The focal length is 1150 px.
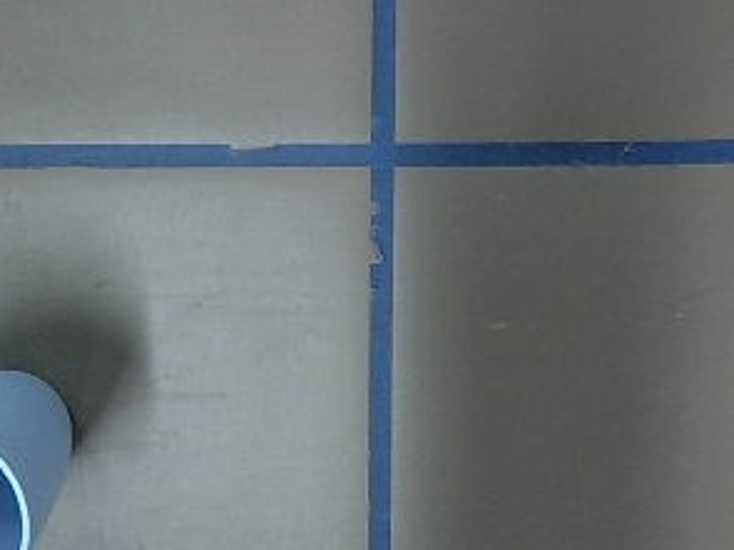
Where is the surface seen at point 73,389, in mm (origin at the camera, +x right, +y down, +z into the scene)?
(-128, 50, 500)

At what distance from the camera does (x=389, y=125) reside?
47.8 cm

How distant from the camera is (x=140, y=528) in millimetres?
512

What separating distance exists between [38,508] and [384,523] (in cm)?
15.7

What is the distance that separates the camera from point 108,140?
18.84 inches

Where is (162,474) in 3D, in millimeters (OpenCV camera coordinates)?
(-90, 87, 507)

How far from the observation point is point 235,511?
51.1 centimetres

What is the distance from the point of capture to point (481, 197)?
1.588 feet

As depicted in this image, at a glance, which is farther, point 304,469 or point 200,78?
point 304,469

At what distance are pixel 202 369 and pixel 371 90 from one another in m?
0.140

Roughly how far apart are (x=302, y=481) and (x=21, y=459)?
0.433 ft

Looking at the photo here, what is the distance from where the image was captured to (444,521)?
1.679ft

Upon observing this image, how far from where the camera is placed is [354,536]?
0.513 metres

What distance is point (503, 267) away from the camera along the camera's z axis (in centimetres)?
49.0

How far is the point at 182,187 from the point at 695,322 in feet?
0.735

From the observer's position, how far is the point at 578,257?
1.605 ft

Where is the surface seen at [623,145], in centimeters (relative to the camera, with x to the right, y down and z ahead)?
(10.6, -5.4, 48.0)

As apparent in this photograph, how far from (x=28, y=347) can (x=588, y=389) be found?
0.242 m

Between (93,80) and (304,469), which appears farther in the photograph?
(304,469)

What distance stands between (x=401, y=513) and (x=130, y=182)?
0.610ft
